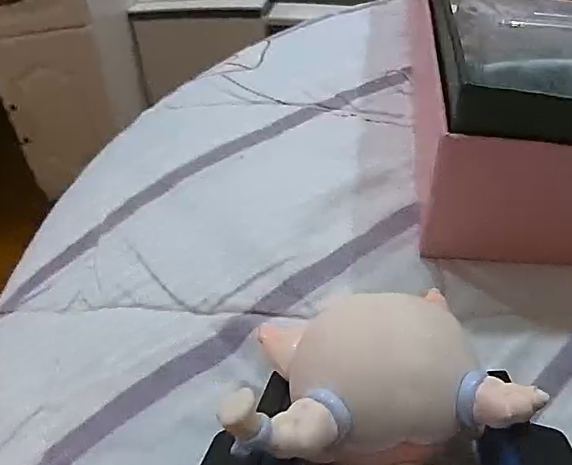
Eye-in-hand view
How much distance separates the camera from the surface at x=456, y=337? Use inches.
About 3.8 inches
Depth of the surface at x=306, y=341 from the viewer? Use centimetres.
About 10.1 centimetres
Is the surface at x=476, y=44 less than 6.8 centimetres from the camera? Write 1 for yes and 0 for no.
0
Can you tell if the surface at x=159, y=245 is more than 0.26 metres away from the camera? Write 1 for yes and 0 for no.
0
